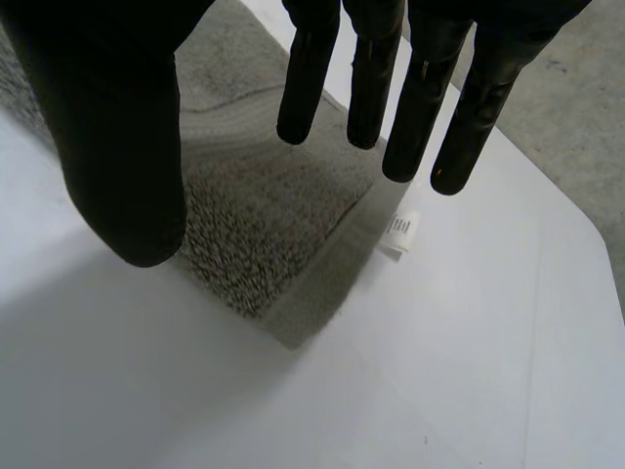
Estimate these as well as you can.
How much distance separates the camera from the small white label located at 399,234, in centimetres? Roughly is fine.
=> I'd estimate 24 centimetres.
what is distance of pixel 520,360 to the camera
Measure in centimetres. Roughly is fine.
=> It's 24 centimetres away.
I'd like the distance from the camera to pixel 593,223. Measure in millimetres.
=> Pixel 593,223 sits about 583 millimetres away.
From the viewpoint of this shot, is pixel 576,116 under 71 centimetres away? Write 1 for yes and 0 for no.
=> 1
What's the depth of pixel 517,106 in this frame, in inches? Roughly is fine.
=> It's 22 inches away.
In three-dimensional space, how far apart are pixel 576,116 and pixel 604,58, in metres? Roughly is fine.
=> Approximately 0.08 metres.
